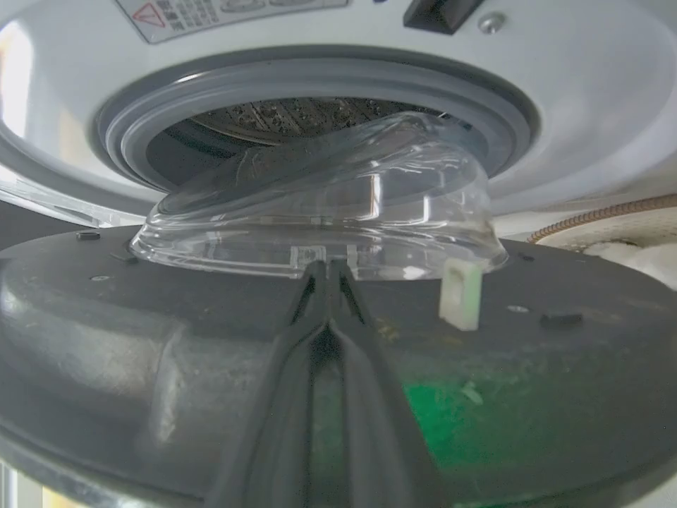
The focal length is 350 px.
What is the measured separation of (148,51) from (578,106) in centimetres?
19.7

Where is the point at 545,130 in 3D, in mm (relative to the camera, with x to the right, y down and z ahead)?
(120, -71, 204)

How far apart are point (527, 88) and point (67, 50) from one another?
0.193 meters

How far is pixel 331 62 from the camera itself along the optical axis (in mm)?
138

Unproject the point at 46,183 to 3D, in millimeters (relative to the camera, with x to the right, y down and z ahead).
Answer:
(-239, -58, 264)

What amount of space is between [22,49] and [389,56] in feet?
0.460

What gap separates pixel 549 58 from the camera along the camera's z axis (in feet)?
0.443

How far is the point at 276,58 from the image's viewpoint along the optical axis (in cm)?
13.7

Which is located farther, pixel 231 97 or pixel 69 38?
pixel 231 97

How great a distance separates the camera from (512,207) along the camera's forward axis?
1.278ft

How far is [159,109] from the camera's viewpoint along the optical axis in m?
0.166

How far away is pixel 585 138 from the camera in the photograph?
21.2 centimetres

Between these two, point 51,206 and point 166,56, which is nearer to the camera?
point 166,56

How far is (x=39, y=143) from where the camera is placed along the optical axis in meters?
0.209

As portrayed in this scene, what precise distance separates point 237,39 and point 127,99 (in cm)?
7.8

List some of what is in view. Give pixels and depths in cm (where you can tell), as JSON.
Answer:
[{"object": "washing machine door", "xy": [152, 352]}, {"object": "white washing machine", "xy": [575, 85], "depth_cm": 15.4}, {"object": "blue-grey gasket", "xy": [307, 77], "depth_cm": 14.4}, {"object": "steel drum", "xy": [293, 113]}]

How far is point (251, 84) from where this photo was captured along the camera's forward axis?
5.78 inches

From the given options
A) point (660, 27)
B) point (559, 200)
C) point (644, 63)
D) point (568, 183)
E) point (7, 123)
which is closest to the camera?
point (660, 27)
